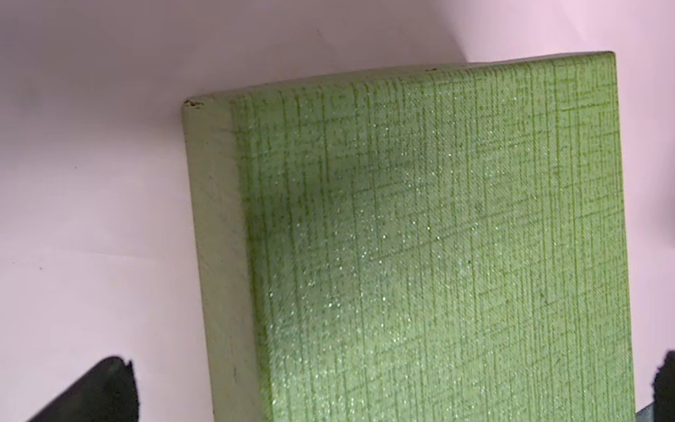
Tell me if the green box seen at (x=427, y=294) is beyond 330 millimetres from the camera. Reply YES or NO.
NO
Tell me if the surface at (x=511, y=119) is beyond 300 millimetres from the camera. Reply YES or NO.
NO
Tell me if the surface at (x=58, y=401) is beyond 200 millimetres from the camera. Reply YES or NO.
NO
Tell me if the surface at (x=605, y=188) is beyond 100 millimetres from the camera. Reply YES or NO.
YES
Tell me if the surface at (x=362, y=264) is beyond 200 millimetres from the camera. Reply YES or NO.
NO
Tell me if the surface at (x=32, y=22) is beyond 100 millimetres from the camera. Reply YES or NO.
YES
